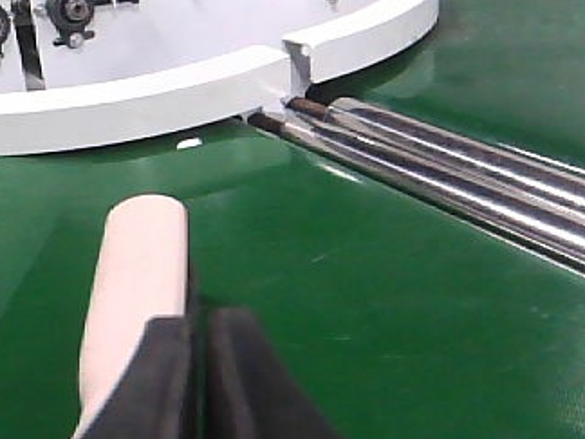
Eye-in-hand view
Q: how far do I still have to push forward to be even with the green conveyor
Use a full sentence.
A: To be level with the green conveyor, the gripper must still advance 17.7 cm.
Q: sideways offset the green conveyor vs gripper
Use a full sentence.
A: Relative to the jaws, the side-to-side position of the green conveyor is 14.5 cm to the right.
